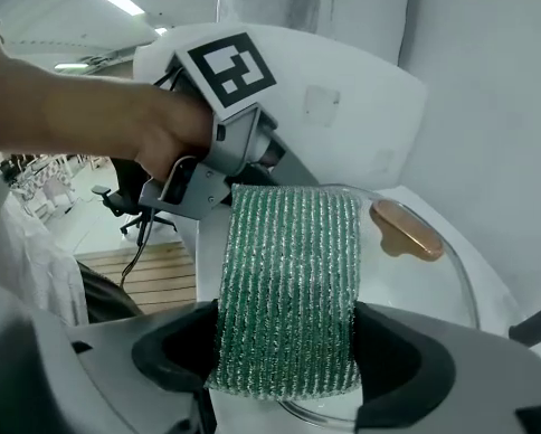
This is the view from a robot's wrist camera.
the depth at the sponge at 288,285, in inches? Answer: 3.2 in
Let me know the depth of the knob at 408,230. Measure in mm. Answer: 113 mm
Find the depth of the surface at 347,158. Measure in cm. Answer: 28.3 cm
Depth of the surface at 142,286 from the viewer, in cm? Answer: 109.1 cm
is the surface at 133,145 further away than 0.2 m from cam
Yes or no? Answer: no
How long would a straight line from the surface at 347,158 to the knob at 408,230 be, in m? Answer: 0.211 m
